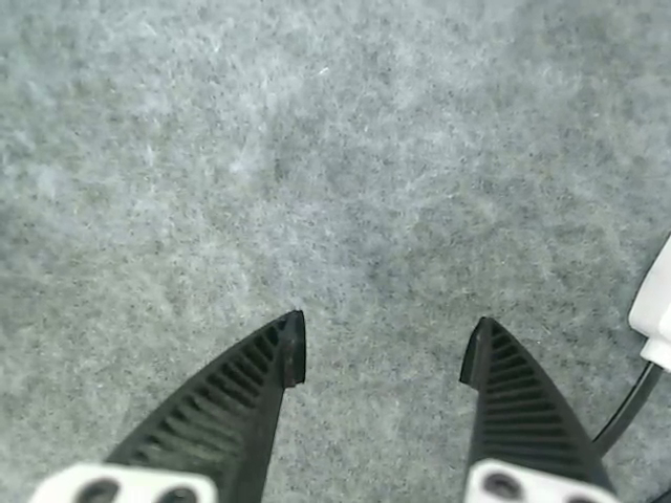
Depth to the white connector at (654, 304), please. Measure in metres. approximately 0.155 metres
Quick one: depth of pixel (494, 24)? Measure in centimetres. approximately 16.1 centimetres
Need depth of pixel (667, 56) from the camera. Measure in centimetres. approximately 16.3 centimetres
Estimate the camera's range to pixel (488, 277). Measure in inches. approximately 6.5 inches
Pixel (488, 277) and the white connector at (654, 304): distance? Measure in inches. approximately 2.1 inches
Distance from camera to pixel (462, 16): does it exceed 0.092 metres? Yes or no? yes
